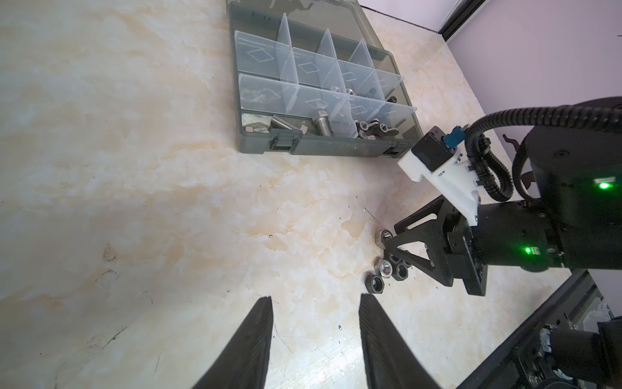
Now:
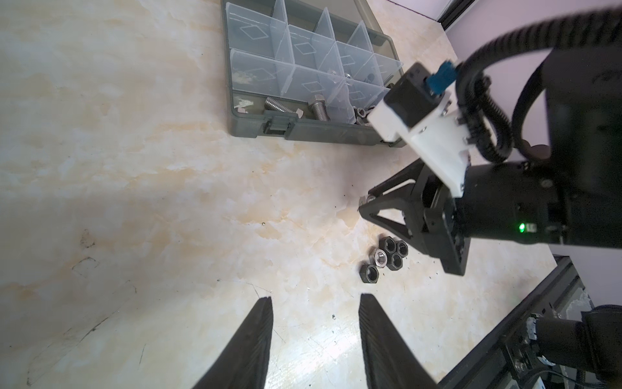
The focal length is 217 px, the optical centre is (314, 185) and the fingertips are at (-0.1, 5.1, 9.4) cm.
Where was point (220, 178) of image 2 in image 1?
[229, 193]
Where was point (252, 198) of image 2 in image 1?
[260, 211]
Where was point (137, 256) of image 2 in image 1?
[153, 268]
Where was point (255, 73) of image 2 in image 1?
[261, 93]
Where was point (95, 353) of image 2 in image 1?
[115, 360]
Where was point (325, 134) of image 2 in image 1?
[329, 148]
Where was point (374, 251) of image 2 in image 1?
[379, 261]
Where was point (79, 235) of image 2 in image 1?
[102, 249]
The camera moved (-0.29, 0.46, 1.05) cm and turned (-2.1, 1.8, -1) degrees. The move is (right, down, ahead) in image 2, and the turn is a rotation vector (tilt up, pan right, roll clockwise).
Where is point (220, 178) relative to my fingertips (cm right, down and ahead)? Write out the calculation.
In image 1: (229, 193)
Lens distortion: small
With the camera's turn undone = (229, 193) rotated by (2.1, -1.8, 1) degrees = (221, 184)
Parallax in y = 184 − 178 = 6 px, too small to triangulate
Depth ≈ 23.6 cm
Right of the camera = (x − centre x) × depth ÷ focal length = (220 − 314) × 23.6 ÷ 217 = -10.2 cm
Down from the camera = (y − centre y) × depth ÷ focal length = (178 − 185) × 23.6 ÷ 217 = -0.8 cm
Offset = (right, down, depth) − fingertips = (-10.2, -0.8, 23.6) − (-0.1, 5.1, 9.4) = (-10.1, -5.9, 14.2) cm
Is that point where the fingertips would close? no
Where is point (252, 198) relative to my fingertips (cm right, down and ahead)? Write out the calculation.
In image 1: (260, 211)
Lens distortion: small
With the camera's turn undone = (260, 211) rotated by (2.1, -1.8, 1) degrees = (253, 202)
Parallax in y = 202 − 198 = 4 px, too small to triangulate
Depth ≈ 24.5 cm
Right of the camera ≈ -6.9 cm
Down from the camera ≈ 1.3 cm
Offset = (right, down, depth) − fingertips = (-6.9, 1.3, 24.5) − (-0.1, 5.1, 9.4) = (-6.8, -3.8, 15.1) cm
Is that point where the fingertips would close? no
